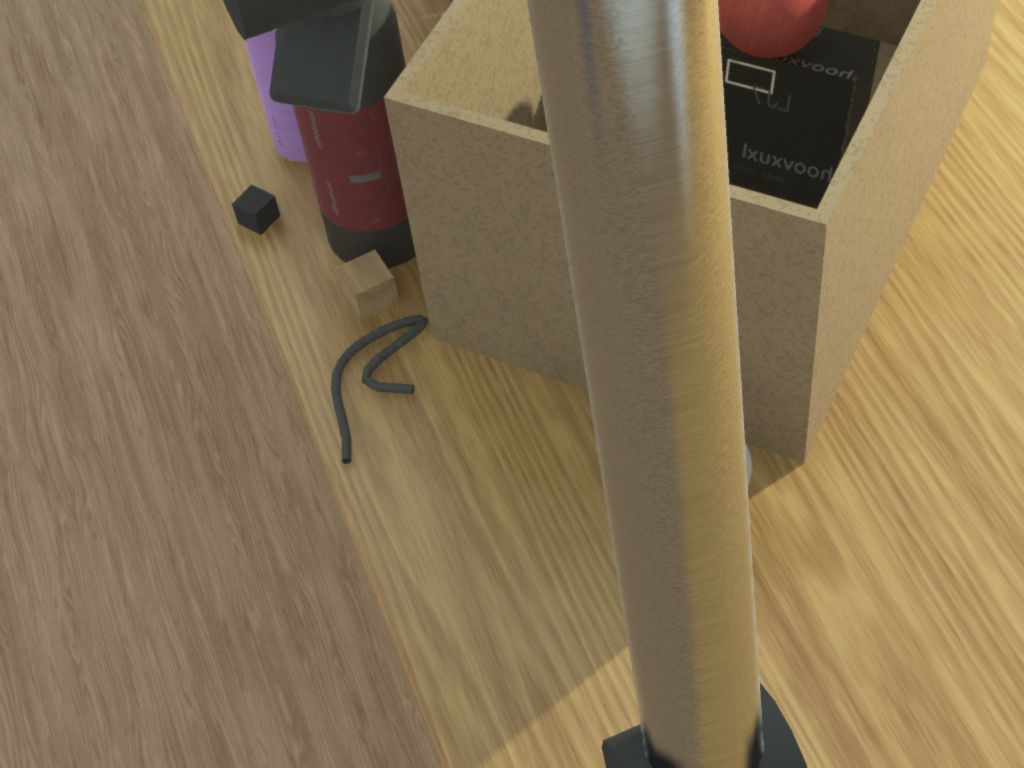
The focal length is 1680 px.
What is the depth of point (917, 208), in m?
1.14
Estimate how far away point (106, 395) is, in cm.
203.3
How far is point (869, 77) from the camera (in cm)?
111.5
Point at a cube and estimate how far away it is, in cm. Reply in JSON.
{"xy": [368, 285], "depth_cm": 111.6}
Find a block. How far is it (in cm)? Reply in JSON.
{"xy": [256, 209], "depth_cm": 117.5}
